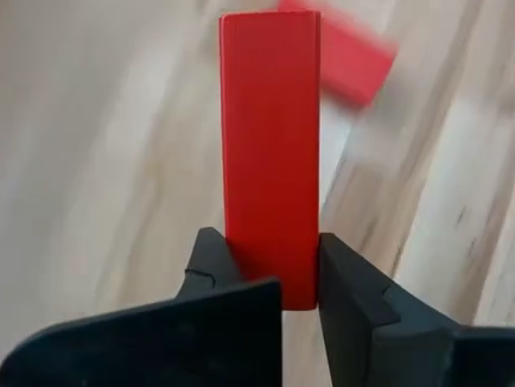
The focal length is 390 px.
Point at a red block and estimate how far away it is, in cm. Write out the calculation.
Pixel: (268, 39)
Edge pixels: (223, 160), (318, 160)
Size in pixels = 318 - 223 = 95 px
Real size ~ 2.2 cm
Depth = focal length * real size / size in pixels = 390 * 2.2 / 95 = 9.0 cm
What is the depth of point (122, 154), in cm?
17.5
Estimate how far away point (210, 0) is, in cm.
18.6
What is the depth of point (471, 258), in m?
0.184
